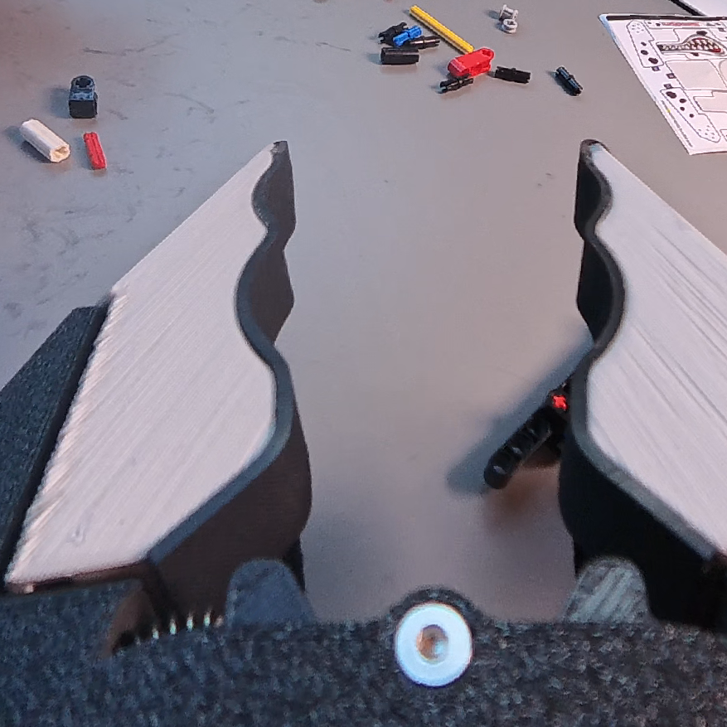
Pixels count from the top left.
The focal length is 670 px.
**Question:** Does pixel <355, 514> appear closer to the camera than pixel <557, 690> in this picture? (yes/no)
**Answer:** No.

**Question:** What's the spatial distance between pixel <499, 534> and pixel <355, 514>? Use mm. Number only.
**Answer:** 38

**Question:** Is pixel <390, 151> at a shallower depth than pixel <676, 557>? (yes/no)
**Answer:** No.

**Question:** For this image, determine the depth of pixel <85, 236>. Use mm. Number only.
**Answer:** 215

**Question:** How far is pixel <700, 321> from me, looking through this camera? Use mm. Number only.
**Answer:** 84

**Question:** i need the depth for pixel <499, 534>
Use mm. Number only.
**Answer:** 187

**Question:** From pixel <700, 321>, how far is pixel <85, 236>? Use mm. Number only.
**Answer:** 187

